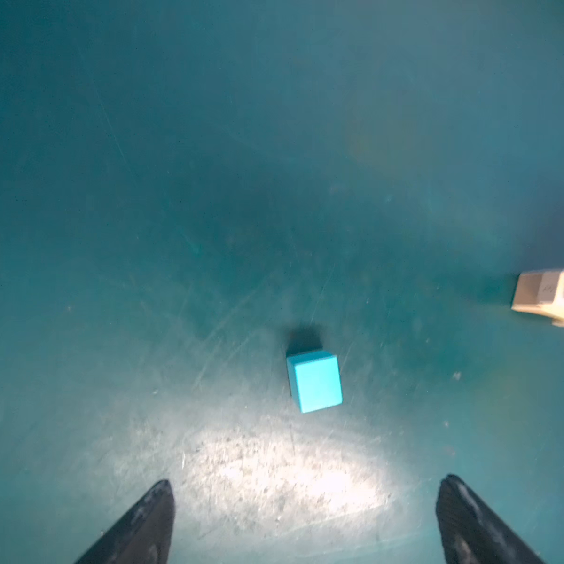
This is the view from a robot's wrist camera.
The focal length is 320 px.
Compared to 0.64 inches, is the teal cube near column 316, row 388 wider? yes
